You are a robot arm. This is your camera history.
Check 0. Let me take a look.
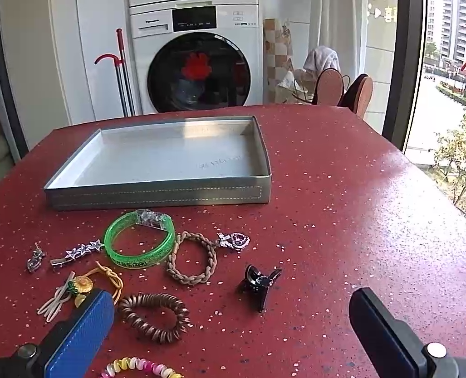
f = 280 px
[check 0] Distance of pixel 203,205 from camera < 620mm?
Yes.
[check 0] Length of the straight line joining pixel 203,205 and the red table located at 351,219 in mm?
170mm.
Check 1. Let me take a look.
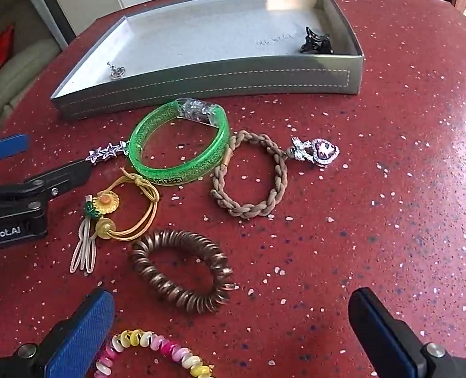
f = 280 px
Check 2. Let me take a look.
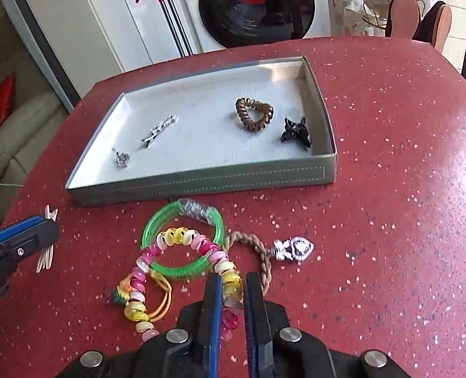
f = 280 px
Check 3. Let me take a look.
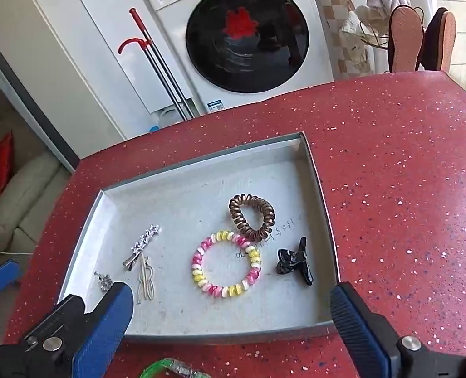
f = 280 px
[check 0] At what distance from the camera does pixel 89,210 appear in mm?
316mm.
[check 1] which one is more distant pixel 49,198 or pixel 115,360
Pixel 49,198.
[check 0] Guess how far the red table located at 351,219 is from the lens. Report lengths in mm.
291mm.
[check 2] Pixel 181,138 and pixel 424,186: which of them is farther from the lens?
Pixel 181,138.
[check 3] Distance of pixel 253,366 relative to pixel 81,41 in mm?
1132mm.
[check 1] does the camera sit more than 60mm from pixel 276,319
Yes.
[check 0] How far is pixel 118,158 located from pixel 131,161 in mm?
31mm.
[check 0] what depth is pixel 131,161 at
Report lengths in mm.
411mm.
